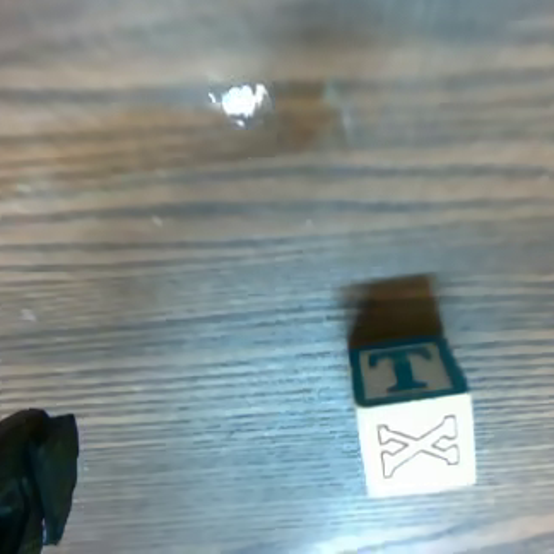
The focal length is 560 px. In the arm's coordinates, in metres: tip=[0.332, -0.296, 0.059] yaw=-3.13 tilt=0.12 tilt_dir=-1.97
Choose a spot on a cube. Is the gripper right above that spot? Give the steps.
Cube: at (416, 414)
Spot straight below the gripper: (317, 285)
Gap right in the picture ≈ 0.025 m
Gap up in the picture ≈ -0.022 m
Picture right, in the arm's axes = (cos(yaw), sin(yaw)) = (cos(-3.13), sin(-3.13)) = (-1.000, -0.012)
Picture up, in the arm's axes = (-sin(yaw), cos(yaw)) = (0.012, -1.000)
Move = gap right × picture right + gap up × picture up = 0.025 × (-1.000, -0.012) + (-0.022) × (0.012, -1.000) = (-0.025, 0.022) m
Goal = tip + move = (0.332, -0.296) + (-0.025, 0.022) = (0.307, -0.274) m
Distance to move = √((-0.025)² + 0.022²) = 0.033 m
Lined up (within 0.02 m)? 0.033 ≥ 0.02, so no
